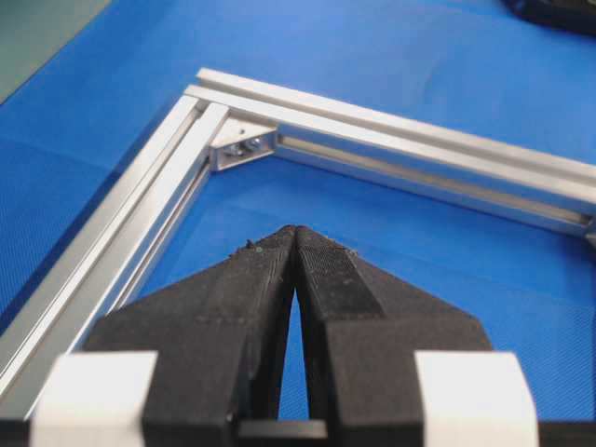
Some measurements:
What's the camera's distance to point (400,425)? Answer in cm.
6.2cm or so.
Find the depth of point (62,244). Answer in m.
The depth is 0.295m.
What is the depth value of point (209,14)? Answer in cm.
Estimated at 45.1cm.
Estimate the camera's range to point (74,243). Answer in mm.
It's roughly 256mm from the lens.
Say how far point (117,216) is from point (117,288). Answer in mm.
Straight line: 38mm.
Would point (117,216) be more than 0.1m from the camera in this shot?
Yes
